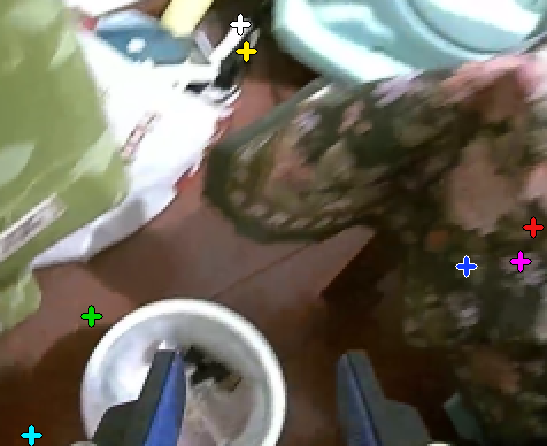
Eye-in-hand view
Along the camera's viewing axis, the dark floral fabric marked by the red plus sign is 249 millimetres out.
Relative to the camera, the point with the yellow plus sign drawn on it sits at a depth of 783 millimetres.
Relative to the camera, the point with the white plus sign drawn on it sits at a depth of 795 millimetres.
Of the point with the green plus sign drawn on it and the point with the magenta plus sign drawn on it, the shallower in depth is the point with the magenta plus sign drawn on it.
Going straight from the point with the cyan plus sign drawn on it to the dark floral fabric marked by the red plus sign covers 616 millimetres.
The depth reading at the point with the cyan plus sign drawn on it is 527 millimetres.
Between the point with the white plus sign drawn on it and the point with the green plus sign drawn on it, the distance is 551 millimetres.
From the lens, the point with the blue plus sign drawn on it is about 297 millimetres away.
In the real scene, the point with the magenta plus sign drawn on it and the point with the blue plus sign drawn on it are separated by 40 millimetres, point to point.
